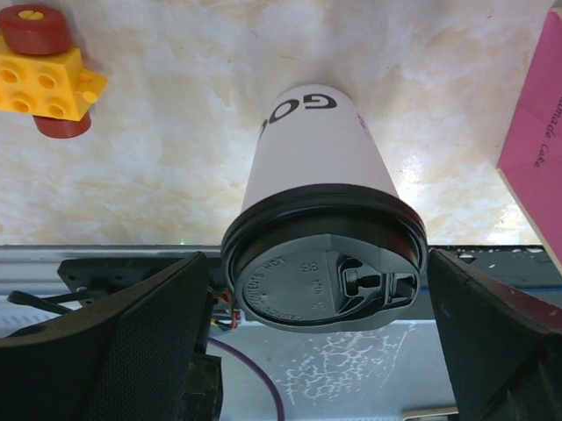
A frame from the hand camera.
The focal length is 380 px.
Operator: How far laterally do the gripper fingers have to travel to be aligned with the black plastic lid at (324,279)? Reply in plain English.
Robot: It's 3 mm right.
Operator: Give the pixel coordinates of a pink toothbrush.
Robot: I don't see any pink toothbrush in this image.
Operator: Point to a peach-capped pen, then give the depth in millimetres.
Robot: I don't see the peach-capped pen anywhere in the frame.
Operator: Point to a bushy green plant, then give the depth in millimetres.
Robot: I don't see any bushy green plant in this image.
